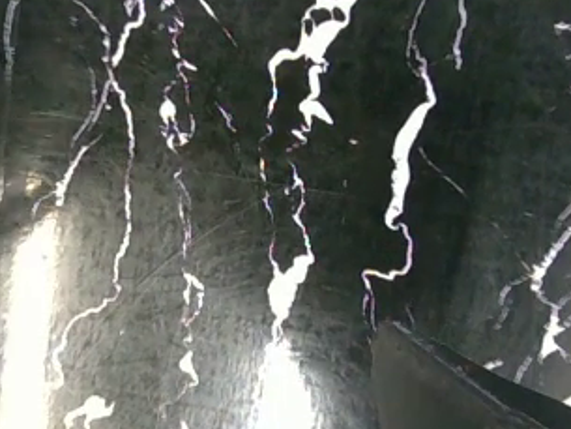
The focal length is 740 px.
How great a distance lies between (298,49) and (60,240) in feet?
0.405

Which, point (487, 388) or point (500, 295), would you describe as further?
point (500, 295)

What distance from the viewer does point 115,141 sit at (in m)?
0.293

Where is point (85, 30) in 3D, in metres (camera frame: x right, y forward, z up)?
(-0.080, 0.288, 0.074)

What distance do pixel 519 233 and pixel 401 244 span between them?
4.3 centimetres

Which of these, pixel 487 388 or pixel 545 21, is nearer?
pixel 487 388

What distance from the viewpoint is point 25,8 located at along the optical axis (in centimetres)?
28.8

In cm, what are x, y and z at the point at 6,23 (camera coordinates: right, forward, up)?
(-11.3, 28.9, 7.8)

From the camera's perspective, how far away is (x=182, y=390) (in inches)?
11.98

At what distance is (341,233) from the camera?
0.964 feet

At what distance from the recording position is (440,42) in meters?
0.284

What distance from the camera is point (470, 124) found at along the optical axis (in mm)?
287

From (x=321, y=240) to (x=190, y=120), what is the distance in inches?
2.76

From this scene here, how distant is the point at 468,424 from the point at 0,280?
24.4 centimetres

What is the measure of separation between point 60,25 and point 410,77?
138 millimetres

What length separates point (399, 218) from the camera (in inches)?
11.51

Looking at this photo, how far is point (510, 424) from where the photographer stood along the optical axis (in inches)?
3.84

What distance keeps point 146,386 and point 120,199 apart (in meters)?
0.081

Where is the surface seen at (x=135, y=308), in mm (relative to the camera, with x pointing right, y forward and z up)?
(-63, 301, -39)

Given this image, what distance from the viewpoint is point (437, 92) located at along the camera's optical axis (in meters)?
0.286

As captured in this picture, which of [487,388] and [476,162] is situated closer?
[487,388]
